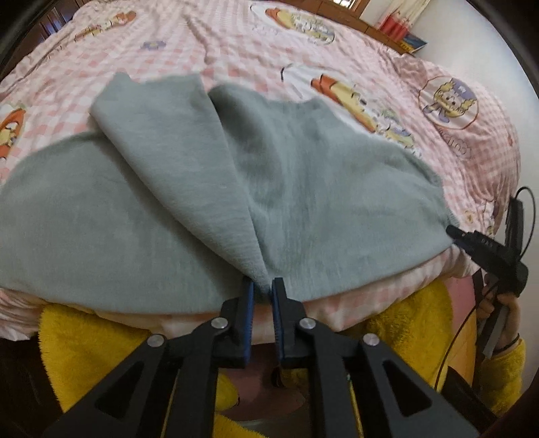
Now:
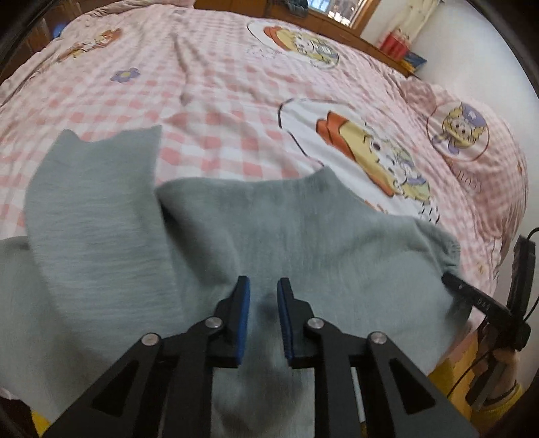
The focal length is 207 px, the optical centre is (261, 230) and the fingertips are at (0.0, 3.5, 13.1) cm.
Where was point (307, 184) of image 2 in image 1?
[304, 104]
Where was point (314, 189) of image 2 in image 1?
[309, 109]
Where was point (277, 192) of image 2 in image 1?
[284, 107]
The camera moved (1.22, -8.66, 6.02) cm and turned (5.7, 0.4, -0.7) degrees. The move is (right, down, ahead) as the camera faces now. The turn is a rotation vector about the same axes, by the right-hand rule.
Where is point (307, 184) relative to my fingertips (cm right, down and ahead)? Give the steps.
In image 1: (304, 104)
Lens distortion: too large to triangulate
Estimated depth ~ 16.6 cm
Right of the camera ~ 3.9 cm
Down from the camera ~ -3.9 cm
Offset = (right, down, depth) - fingertips = (3.9, -3.9, 16.6) - (0.0, 3.5, 13.1) = (3.9, -7.4, 3.5) cm
Is that point where the fingertips would close? no
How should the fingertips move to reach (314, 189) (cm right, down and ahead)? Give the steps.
In image 1: (309, 109)
Lens distortion: too large to triangulate
Estimated depth ~ 16.5 cm
Right of the camera ~ 4.5 cm
Down from the camera ~ -3.4 cm
Offset = (right, down, depth) - fingertips = (4.5, -3.4, 16.5) - (0.0, 3.5, 13.1) = (4.5, -6.9, 3.4) cm
Is that point where the fingertips would close? no
